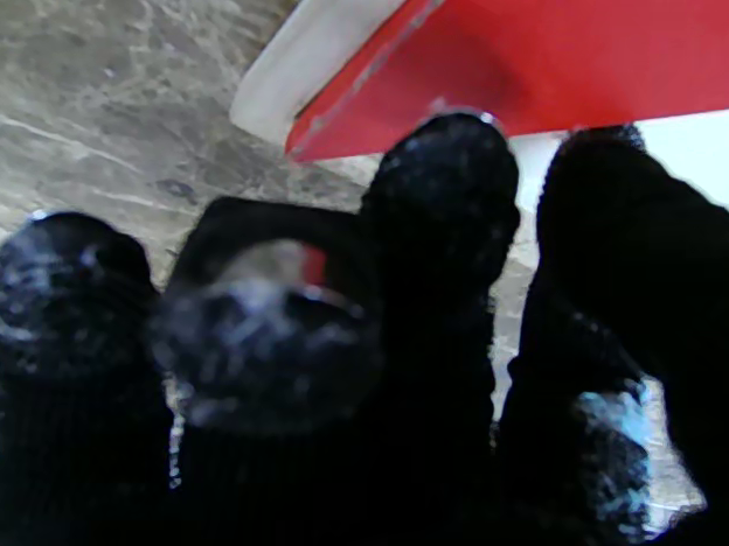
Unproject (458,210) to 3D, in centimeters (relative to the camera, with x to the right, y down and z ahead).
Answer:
(1.3, -0.9, 9.1)

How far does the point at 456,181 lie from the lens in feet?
0.30

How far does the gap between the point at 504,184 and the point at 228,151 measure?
0.304 ft

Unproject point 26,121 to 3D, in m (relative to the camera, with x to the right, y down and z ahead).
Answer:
(-0.088, -0.040, 0.161)

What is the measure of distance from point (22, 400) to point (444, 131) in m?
0.07

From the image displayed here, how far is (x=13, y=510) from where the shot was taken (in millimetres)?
89

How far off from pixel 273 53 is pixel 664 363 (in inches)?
3.60

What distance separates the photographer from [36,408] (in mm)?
92

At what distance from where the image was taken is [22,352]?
0.293ft

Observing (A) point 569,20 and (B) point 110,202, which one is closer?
(A) point 569,20

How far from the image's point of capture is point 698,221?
0.08 metres

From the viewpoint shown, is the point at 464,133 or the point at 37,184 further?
the point at 37,184

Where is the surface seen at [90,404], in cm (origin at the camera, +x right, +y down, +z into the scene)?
(-4.0, 1.9, 9.3)

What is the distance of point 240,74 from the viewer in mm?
140

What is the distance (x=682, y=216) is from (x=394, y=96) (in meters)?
0.06

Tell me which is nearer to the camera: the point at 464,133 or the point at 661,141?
the point at 464,133

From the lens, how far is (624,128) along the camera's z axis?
0.13 meters

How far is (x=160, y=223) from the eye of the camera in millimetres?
198

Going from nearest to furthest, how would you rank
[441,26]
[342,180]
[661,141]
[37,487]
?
1. [37,487]
2. [441,26]
3. [661,141]
4. [342,180]

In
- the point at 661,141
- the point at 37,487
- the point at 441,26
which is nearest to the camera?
the point at 37,487

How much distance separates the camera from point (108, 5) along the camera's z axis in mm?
128

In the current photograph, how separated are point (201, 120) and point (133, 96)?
17 millimetres
